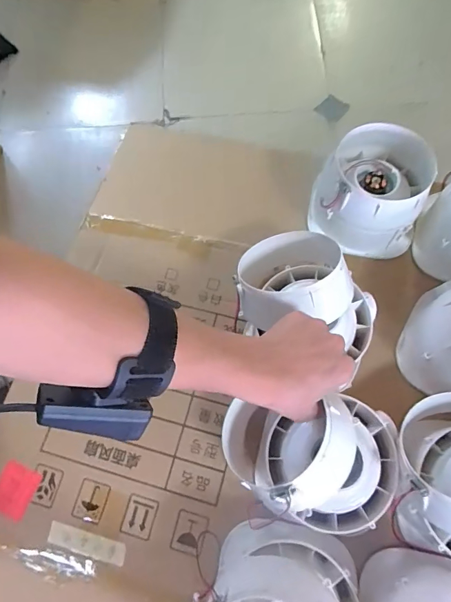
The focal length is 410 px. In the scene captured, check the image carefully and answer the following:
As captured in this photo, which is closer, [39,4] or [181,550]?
[181,550]

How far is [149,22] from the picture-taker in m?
1.437

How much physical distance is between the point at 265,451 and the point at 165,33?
153.5cm

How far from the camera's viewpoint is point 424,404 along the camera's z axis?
0.418 m

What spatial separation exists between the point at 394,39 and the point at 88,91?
0.914m

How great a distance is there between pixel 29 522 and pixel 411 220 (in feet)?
1.779

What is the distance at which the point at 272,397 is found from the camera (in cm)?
31.0

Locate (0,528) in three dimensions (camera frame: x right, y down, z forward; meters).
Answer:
(-0.242, 0.245, 0.437)

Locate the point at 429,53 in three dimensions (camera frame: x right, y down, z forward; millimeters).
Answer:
(577, -700, 1150)

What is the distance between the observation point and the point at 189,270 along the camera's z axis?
52.7 centimetres

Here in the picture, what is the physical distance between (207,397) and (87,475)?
6.16 inches

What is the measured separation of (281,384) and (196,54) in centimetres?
139.4

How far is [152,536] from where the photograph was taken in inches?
16.80

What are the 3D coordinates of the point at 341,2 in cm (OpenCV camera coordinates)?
(35.9, -92.2, 125.5)

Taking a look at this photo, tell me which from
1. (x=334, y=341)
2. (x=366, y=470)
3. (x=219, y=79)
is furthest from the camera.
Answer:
(x=219, y=79)

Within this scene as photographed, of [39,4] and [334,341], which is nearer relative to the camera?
[334,341]

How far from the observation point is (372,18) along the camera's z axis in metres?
1.268

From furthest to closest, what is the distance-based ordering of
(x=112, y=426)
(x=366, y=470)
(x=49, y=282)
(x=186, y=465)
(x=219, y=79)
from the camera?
(x=219, y=79) > (x=186, y=465) > (x=366, y=470) > (x=112, y=426) > (x=49, y=282)

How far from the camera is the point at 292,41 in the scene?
1.266 meters

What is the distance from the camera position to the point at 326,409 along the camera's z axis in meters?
0.367

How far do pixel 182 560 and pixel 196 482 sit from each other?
7.5cm

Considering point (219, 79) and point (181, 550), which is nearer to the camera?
point (181, 550)

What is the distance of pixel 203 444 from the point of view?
0.455 metres
